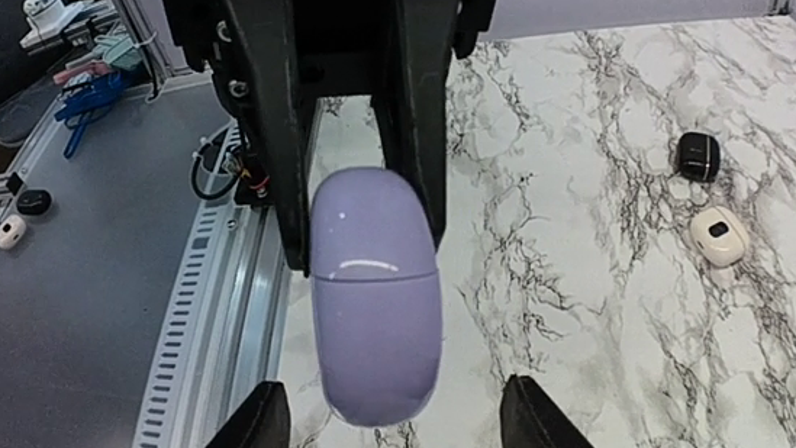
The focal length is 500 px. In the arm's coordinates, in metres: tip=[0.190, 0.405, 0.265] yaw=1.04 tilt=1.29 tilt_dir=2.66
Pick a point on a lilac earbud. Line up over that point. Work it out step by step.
Lilac earbud: pixel (373, 255)
Going straight down, the gripper lands at: (397, 405)
Error right in the picture ≈ 0.003 m
Error up in the picture ≈ 0.010 m
Picture right, in the arm's axes = (cos(yaw), sin(yaw)) = (cos(1.04), sin(1.04)) = (0.506, 0.862)
Picture up, in the arm's axes = (-sin(yaw), cos(yaw)) = (-0.862, 0.506)
Move = error right · picture right + error up · picture up = 0.003 · (0.506, 0.862) + 0.010 · (-0.862, 0.506) = (-0.007, 0.008) m
New position = tip + move = (0.190, 0.405) + (-0.007, 0.008) = (0.183, 0.413) m
Distance to move = √((-0.007)² + 0.008²) = 0.011 m
Already lined up (within 0.02 m)? 0.011 < 0.02, so yes
